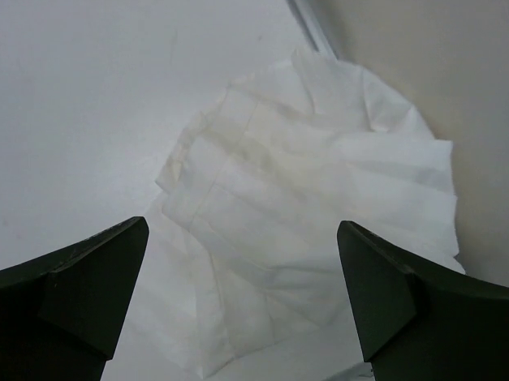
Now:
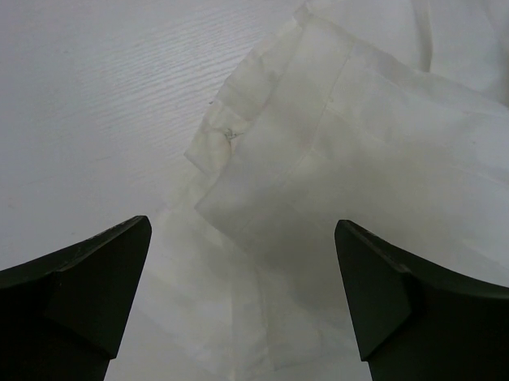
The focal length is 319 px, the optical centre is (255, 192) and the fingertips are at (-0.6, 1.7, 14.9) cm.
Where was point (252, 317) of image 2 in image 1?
[212, 309]
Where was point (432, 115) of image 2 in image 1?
[312, 134]
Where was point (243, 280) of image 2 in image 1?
[203, 274]
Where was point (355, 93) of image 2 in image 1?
[262, 126]
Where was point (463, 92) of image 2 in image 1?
[334, 122]
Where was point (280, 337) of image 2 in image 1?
[238, 330]
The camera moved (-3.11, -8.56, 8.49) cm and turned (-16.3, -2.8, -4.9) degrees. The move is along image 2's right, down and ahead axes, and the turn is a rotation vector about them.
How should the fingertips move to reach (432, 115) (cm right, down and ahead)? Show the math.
In image 1: (312, 134)
Lens distortion: small
With the camera's turn undone = (312, 134) rotated by (16.3, 2.8, 4.9) degrees = (344, 38)
Disparity in x = 344 − 432 = -88 px
Pixels from centre = 344 − 255 = 89 px
Depth = (focal length × move right − pixels from centre × move ahead) / disparity = (319 × (-3.11) − 89 × 8.49) / (-88) = (-992.09 − 755.61) / (-88) = -1747.7 / (-88) = 19.9 cm
Right of the camera ≈ 11.2 cm
Down from the camera ≈ -4.8 cm
From the fingertips = (right, down, depth) − fingertips = (11.2, -4.8, 19.9) − (-0.6, 1.7, 14.9) = (11.8, -6.5, 5.0) cm
If I closed now, would that point be between the fingertips? no
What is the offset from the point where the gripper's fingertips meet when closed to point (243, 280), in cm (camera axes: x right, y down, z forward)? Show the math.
In image 1: (203, 274)
Lens distortion: small
With the camera's turn undone = (203, 274) rotated by (16.3, 2.8, 4.9) degrees = (218, 177)
Disparity in y = 177 − 280 = -103 px
Pixels from centre = 177 − 192 = -15 px
Depth = (focal length × move down − pixels from centre × move ahead) / disparity = (319 × (-8.56) − (-15) × 8.49) / (-103) = (-2730.64 − (-127.35)) / (-103) = -2603.29 / (-103) = 25.3 cm
Right of the camera = (x − centre x) × depth / focal length = (243 − 255) × 25.3 / 319 = -1.0 cm
Down from the camera = (y − centre y) × depth / focal length = (280 − 192) × 25.3 / 319 = 7.0 cm
From the fingertips = (right, down, depth) − fingertips = (-1.0, 7.0, 25.3) − (-0.6, 1.7, 14.9) = (-0.4, 5.3, 10.4) cm
If I closed now, would that point be between the fingertips? no
